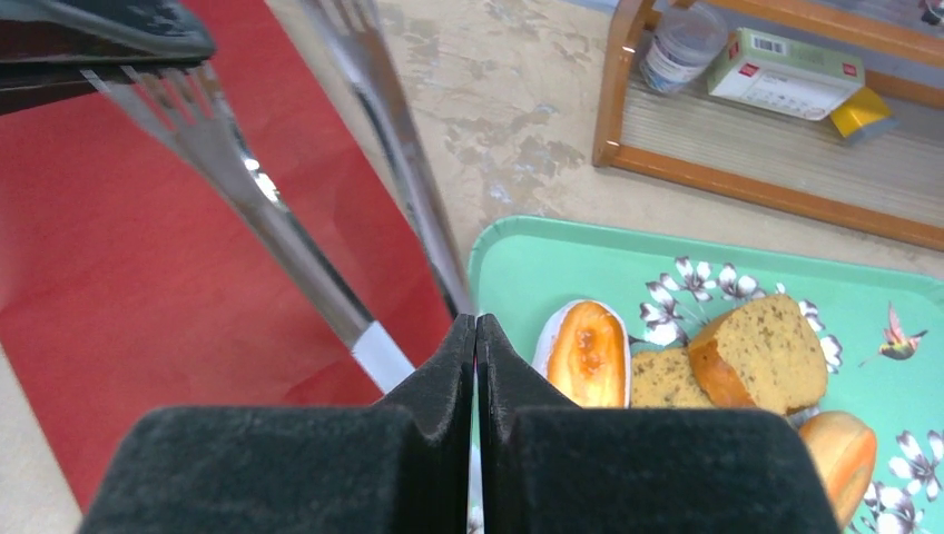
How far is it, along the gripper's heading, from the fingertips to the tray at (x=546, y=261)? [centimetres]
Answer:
Approximately 17.2 cm.
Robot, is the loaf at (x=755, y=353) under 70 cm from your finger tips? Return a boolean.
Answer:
true
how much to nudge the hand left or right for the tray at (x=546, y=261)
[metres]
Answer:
0.055 m right to line up with the tray at (x=546, y=261).
